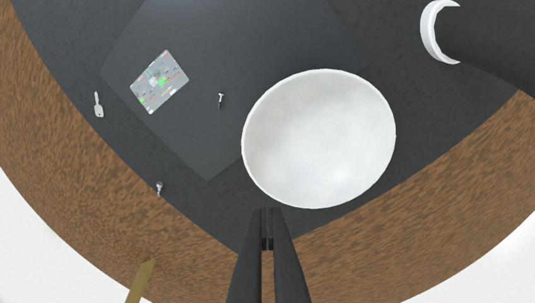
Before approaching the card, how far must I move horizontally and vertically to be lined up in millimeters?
left 145 mm and up 40 mm
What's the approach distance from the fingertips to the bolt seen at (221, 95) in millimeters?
180 mm
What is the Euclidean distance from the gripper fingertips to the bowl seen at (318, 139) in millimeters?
195 mm
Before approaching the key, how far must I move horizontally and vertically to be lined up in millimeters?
left 278 mm and up 13 mm
